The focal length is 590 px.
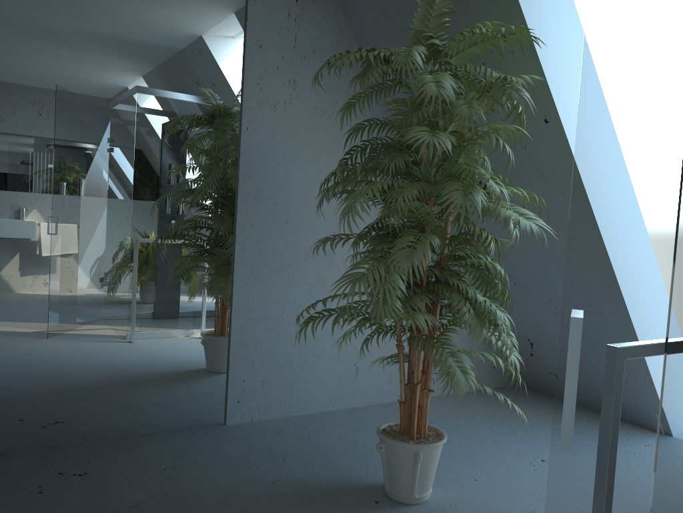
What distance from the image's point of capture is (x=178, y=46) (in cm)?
282

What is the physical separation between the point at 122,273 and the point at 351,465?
54.3 inches

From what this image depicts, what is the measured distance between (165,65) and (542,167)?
1.87 meters

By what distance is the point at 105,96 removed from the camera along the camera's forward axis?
267cm

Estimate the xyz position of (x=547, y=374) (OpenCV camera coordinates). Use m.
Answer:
(1.37, 0.78, 3.93)

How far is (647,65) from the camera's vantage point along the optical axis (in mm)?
659

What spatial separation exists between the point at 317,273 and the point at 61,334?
4.36 ft

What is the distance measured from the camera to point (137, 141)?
9.05 feet

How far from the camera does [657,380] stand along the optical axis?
26.2 inches

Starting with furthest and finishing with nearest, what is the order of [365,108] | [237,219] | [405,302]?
[365,108]
[237,219]
[405,302]

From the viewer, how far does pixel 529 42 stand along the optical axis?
216cm

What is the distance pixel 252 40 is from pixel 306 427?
2021 millimetres

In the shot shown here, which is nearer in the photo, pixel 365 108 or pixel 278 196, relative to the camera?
pixel 278 196

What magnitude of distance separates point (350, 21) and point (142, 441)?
2437 millimetres

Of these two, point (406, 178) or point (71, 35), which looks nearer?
point (406, 178)

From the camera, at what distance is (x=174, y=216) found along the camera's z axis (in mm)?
2877

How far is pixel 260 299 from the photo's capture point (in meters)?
3.14

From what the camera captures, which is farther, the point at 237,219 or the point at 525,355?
the point at 525,355

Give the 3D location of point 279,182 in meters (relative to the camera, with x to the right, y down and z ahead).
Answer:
(-0.33, -0.39, 3.15)

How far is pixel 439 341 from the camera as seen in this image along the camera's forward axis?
222 cm

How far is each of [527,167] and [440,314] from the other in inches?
40.4

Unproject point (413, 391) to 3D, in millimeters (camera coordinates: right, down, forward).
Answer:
(284, 534, 2339)

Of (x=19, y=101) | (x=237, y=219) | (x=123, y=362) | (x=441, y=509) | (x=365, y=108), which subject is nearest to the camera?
(x=441, y=509)
